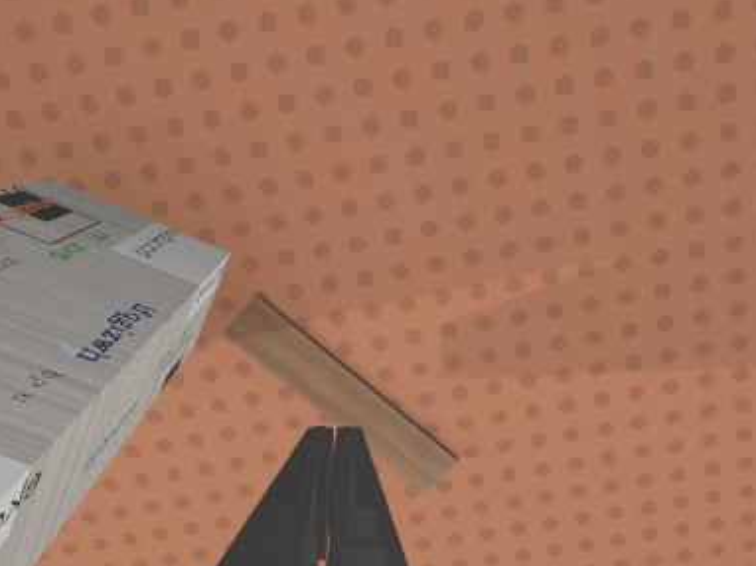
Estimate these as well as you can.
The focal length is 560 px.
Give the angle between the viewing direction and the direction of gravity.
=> around 19°
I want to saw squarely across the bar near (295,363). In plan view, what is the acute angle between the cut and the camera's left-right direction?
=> around 48°
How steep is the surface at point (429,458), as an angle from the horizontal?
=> around 0°
